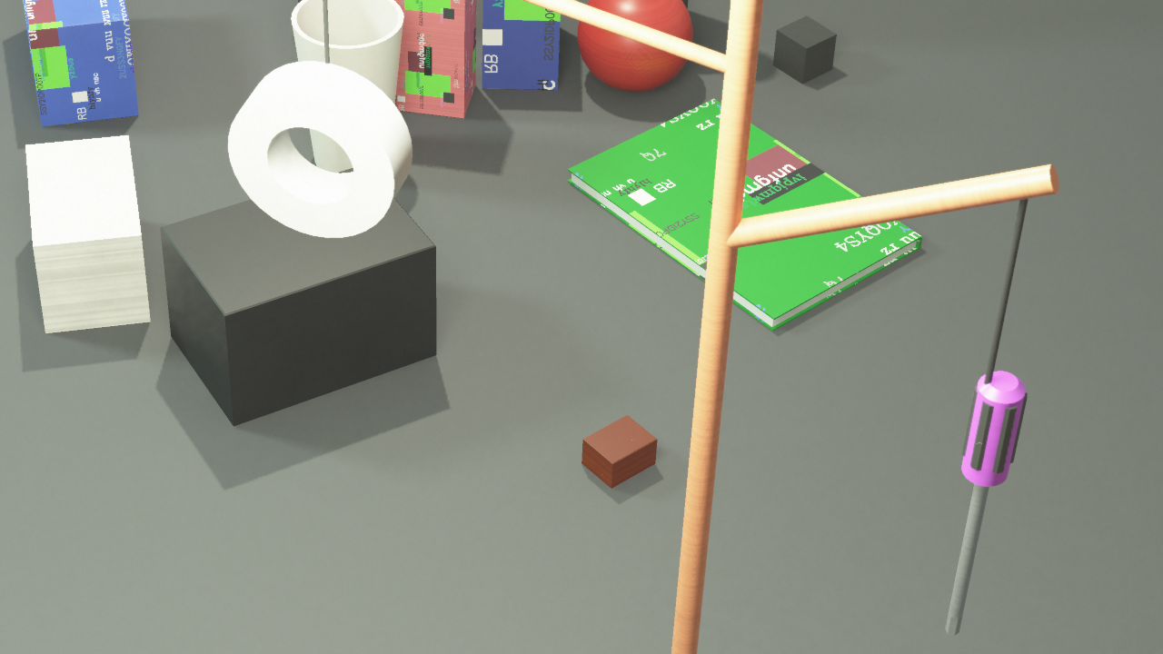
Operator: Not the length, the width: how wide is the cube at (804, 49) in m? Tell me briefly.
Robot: It's about 0.04m across.
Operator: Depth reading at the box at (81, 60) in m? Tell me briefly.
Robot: Looks like 1.45m.
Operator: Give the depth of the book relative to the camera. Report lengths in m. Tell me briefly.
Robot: The camera is 1.42m from the book.
